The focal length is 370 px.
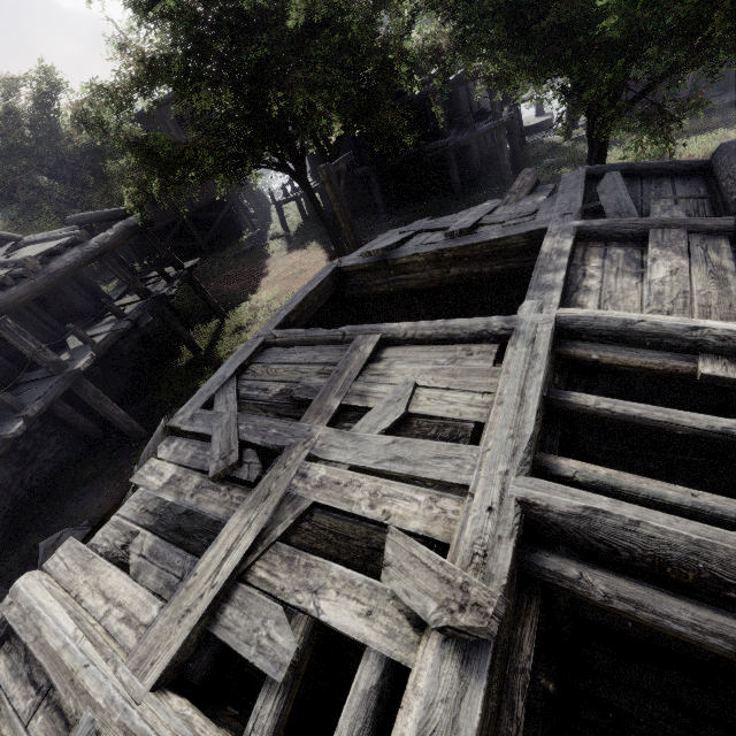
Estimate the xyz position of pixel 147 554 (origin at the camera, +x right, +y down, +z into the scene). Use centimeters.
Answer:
(-227, 193, 380)

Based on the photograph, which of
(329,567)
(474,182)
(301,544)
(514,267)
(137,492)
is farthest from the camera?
(474,182)

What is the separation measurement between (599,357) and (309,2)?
1122cm

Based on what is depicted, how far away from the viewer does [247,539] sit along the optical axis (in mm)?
3330

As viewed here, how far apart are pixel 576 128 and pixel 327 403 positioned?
82.7ft

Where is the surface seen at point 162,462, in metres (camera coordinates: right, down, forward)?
(-2.76, 1.28, 4.95)

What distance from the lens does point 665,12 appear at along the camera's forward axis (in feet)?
17.0

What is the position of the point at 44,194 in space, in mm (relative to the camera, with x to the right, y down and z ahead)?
(-18295, -9781, 20797)

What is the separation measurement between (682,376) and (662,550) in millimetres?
2080

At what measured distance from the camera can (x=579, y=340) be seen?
4000 millimetres

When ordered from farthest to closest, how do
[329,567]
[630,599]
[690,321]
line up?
1. [690,321]
2. [329,567]
3. [630,599]

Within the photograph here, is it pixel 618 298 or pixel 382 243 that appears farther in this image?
pixel 382 243

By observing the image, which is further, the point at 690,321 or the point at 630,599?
the point at 690,321

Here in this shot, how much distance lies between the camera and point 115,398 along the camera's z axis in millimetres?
13367

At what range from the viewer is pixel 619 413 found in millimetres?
3312

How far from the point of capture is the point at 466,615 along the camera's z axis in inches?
84.0

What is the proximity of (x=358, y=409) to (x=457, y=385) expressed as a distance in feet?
3.81

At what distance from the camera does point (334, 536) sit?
317cm

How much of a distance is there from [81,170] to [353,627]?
26841 mm

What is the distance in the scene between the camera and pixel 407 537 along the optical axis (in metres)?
2.82

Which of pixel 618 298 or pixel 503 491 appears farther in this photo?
pixel 618 298

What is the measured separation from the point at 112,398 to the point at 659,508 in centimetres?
1550

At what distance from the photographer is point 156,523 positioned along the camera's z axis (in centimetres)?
413
